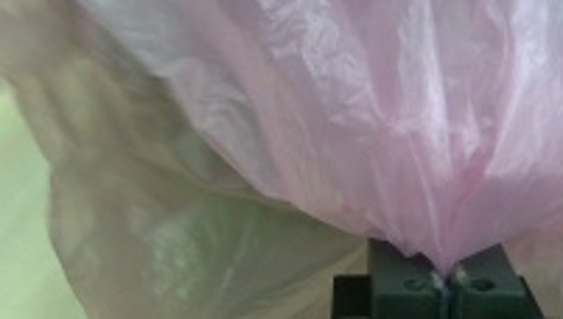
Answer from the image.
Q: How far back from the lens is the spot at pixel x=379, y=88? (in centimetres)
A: Approximately 11.0 centimetres.
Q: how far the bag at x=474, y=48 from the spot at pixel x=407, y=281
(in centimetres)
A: Around 5.0 centimetres, point to point.
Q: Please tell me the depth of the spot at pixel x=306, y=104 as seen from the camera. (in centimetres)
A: About 11.3 centimetres.
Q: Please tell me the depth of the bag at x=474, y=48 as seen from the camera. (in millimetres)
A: Approximately 112 millimetres.
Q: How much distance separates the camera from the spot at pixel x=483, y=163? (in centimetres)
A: It's roughly 9.8 centimetres from the lens.
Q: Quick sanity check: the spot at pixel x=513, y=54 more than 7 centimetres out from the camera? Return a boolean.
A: True
